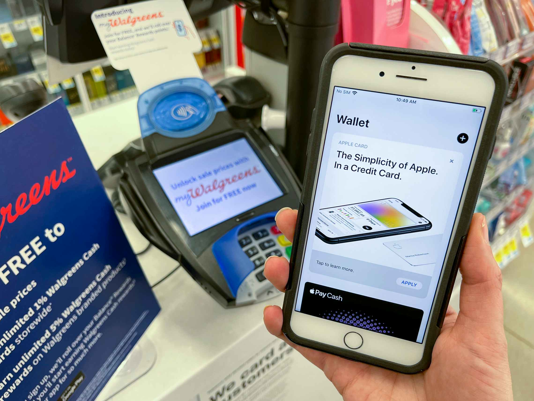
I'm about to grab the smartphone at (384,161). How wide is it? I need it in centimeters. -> 8.5
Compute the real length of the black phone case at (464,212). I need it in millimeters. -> 157
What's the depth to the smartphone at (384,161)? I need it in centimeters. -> 27.5
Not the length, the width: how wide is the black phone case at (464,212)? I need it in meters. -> 0.085
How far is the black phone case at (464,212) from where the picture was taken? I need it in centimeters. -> 27.2
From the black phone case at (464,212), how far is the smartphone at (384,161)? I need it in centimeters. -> 4.6
